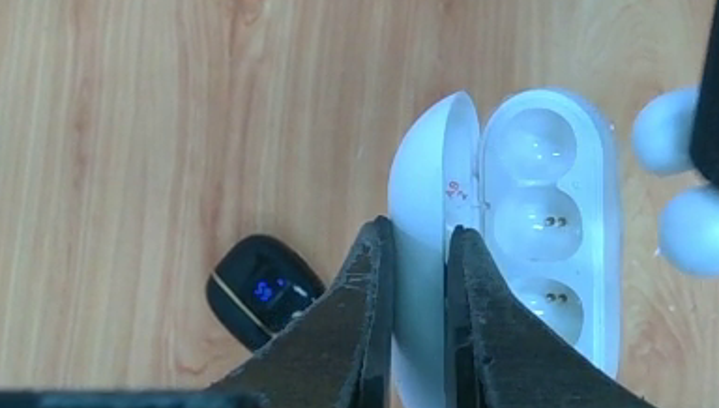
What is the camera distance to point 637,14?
35.2cm

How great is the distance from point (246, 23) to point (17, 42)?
0.410 ft

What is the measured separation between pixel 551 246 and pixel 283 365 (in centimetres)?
7.7

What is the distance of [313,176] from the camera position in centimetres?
38.5

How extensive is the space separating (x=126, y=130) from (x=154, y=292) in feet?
0.268

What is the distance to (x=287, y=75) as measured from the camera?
39.2 centimetres

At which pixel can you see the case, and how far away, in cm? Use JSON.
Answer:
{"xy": [542, 216], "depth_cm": 14.9}

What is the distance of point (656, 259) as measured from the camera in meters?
0.343

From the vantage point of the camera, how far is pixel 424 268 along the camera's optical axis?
13.9 cm

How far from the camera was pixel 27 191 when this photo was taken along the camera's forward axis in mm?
421

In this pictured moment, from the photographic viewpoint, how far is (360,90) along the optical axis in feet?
1.254

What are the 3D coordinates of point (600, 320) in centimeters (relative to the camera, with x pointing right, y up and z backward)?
(4.5, -2.2, -15.0)

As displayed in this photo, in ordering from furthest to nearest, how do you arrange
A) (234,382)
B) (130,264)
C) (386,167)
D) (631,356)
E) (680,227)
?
(130,264) → (386,167) → (631,356) → (680,227) → (234,382)

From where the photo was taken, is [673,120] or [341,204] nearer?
[673,120]

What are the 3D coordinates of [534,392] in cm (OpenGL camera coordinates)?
(1.7, -1.8, -7.8)

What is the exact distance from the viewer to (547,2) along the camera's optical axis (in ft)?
1.190

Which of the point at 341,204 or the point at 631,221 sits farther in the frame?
the point at 341,204

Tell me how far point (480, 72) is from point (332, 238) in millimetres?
103
